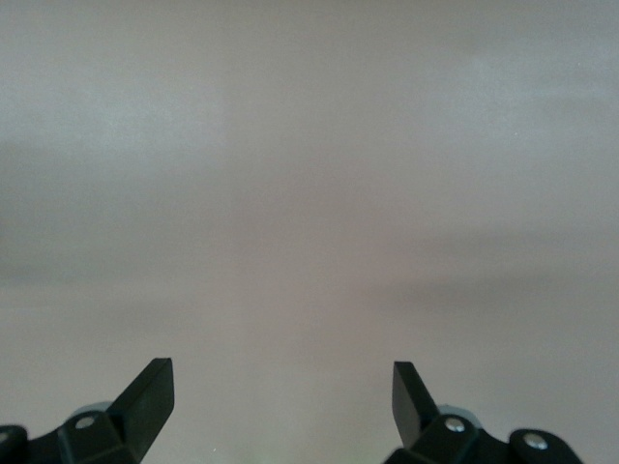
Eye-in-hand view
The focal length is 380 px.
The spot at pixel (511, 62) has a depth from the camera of 532 mm.
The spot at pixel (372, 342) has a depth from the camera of 604 mm.
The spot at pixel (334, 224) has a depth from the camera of 571 mm.
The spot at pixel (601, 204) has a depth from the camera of 567 mm.
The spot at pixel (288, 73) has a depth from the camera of 533 mm.
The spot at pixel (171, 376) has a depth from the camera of 160 mm.
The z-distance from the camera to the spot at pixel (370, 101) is 540 mm.
